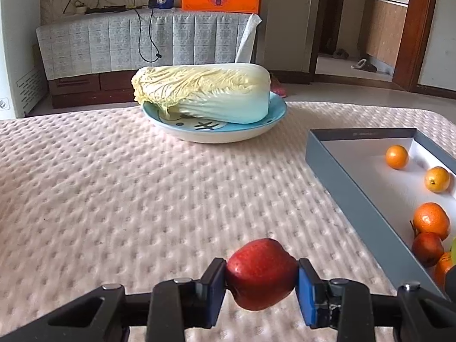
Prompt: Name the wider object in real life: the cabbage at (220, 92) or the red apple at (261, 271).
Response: the cabbage

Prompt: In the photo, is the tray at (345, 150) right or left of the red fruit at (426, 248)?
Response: left

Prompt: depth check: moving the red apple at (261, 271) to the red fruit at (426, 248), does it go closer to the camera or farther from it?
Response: farther

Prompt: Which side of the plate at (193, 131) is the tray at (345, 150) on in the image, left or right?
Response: right

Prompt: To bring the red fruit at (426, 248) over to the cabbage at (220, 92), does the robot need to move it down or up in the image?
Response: up

